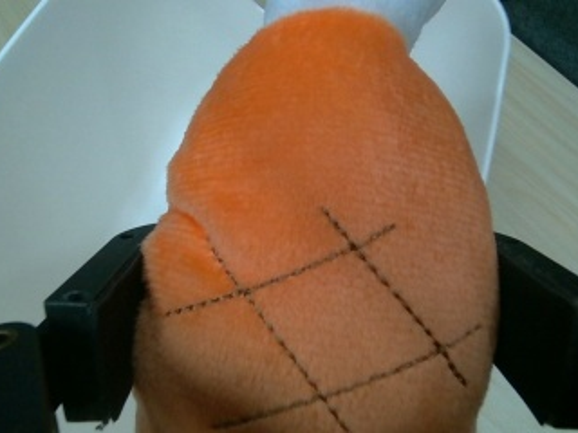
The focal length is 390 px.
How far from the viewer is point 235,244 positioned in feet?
0.197

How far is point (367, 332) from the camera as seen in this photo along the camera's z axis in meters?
0.057

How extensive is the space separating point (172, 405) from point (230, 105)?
5.2cm

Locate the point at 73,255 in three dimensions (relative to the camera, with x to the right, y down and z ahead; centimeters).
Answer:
(-13.5, 2.4, 23.9)

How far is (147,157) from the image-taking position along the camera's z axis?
0.283 meters

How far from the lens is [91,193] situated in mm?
243

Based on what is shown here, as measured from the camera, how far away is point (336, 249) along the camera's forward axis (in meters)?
0.058

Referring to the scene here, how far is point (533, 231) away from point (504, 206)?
27 millimetres

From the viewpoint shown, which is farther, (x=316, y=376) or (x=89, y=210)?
(x=89, y=210)

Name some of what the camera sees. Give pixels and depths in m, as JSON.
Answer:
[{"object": "orange plush toy", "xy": [324, 262], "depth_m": 0.058}]

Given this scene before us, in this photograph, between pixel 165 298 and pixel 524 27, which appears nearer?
pixel 165 298

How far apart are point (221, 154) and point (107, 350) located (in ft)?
0.123

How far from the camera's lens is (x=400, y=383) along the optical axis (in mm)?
58

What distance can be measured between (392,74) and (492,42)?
147mm

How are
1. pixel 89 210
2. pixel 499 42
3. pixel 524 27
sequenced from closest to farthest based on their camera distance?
pixel 499 42 < pixel 89 210 < pixel 524 27

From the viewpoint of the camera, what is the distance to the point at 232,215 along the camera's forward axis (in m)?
0.060

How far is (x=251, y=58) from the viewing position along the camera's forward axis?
0.067 metres

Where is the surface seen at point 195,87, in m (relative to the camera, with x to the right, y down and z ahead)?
(-0.072, -0.100, 0.299)
